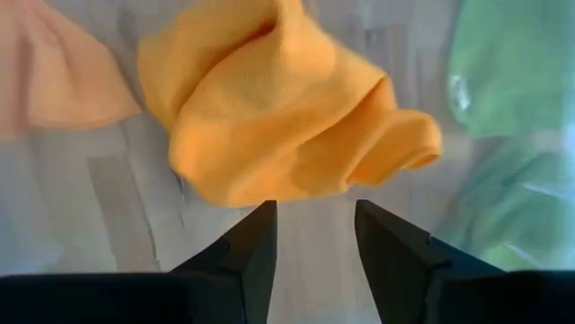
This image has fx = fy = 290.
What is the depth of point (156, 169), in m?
0.27
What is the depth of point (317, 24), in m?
0.25
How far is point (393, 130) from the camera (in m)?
0.21
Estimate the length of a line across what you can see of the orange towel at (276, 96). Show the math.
True span ≈ 18.0 cm
Endpoints: (155, 114), (390, 80)
Span in the image = sqrt((390 - 155)^2 + (114 - 80)^2) = 237 px
